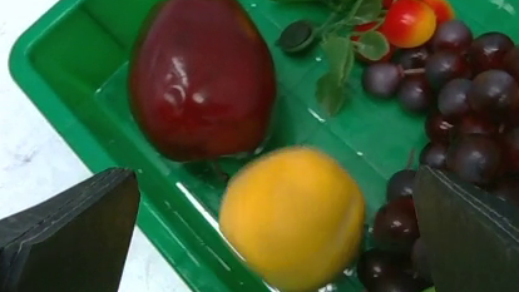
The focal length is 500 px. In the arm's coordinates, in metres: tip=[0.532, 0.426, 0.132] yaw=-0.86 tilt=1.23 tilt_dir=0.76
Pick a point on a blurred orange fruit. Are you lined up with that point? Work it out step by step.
Blurred orange fruit: at (292, 219)
Where the gripper would land if lowered vertically: (287, 203)
Offset right in the image ≈ 0.003 m
Offset up in the image ≈ -0.006 m
Image right, in the arm's axes = (cos(yaw), sin(yaw)) = (cos(-0.86), sin(-0.86)) = (0.652, -0.758)
Image up, in the arm's axes = (-sin(yaw), cos(yaw)) = (0.758, 0.652)
Move = offset right * image right + offset up * image up = 0.003 * (0.652, -0.758) + (-0.006) * (0.758, 0.652) = (-0.003, -0.006) m
Target = tip + move = (0.532, 0.426) + (-0.003, -0.006) = (0.529, 0.420) m
Length of the move = sqrt((-0.003)^2 + (-0.006)^2) = 0.007 m
Lined up (within 0.02 m)? 0.007 < 0.02, so yes
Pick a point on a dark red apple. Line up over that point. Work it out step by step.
Dark red apple: at (201, 74)
Where the gripper would land if lowered vertically: (287, 203)
Offset right in the image ≈ -0.037 m
Offset up in the image ≈ 0.057 m
Image right, in the arm's axes = (cos(yaw), sin(yaw)) = (cos(-0.86), sin(-0.86)) = (0.652, -0.758)
Image up, in the arm's axes = (-sin(yaw), cos(yaw)) = (0.758, 0.652)
Move = offset right * image right + offset up * image up = -0.037 * (0.652, -0.758) + 0.057 * (0.758, 0.652) = (0.019, 0.065) m
Target = tip + move = (0.532, 0.426) + (0.019, 0.065) = (0.551, 0.491) m
Length of the move = sqrt(0.019^2 + 0.065^2) = 0.068 m
Lined up before moving (within 0.02 m)? 0.068 >= 0.02, so no
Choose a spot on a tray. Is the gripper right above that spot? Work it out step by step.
Tray: at (65, 49)
Where the gripper would land if lowered vertically: (287, 203)
Offset right in the image ≈ -0.122 m
Offset up in the image ≈ 0.089 m
Image right, in the arm's axes = (cos(yaw), sin(yaw)) = (cos(-0.86), sin(-0.86)) = (0.652, -0.758)
Image up, in the arm's axes = (-sin(yaw), cos(yaw)) = (0.758, 0.652)
Move = offset right * image right + offset up * image up = -0.122 * (0.652, -0.758) + 0.089 * (0.758, 0.652) = (-0.012, 0.151) m
Target = tip + move = (0.532, 0.426) + (-0.012, 0.151) = (0.520, 0.577) m
Length of the move = sqrt((-0.012)^2 + 0.151^2) = 0.151 m
Lined up (within 0.02 m)? 0.151 >= 0.02, so no
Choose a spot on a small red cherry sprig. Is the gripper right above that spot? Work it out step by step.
Small red cherry sprig: at (409, 16)
Where the gripper would land if lowered vertically: (287, 203)
Offset right in the image ≈ 0.059 m
Offset up in the image ≈ 0.094 m
Image right, in the arm's axes = (cos(yaw), sin(yaw)) = (cos(-0.86), sin(-0.86)) = (0.652, -0.758)
Image up, in the arm's axes = (-sin(yaw), cos(yaw)) = (0.758, 0.652)
Move = offset right * image right + offset up * image up = 0.059 * (0.652, -0.758) + 0.094 * (0.758, 0.652) = (0.110, 0.017) m
Target = tip + move = (0.532, 0.426) + (0.110, 0.017) = (0.642, 0.443) m
Length of the move = sqrt(0.110^2 + 0.017^2) = 0.111 m
Lined up (within 0.02 m)? 0.111 >= 0.02, so no
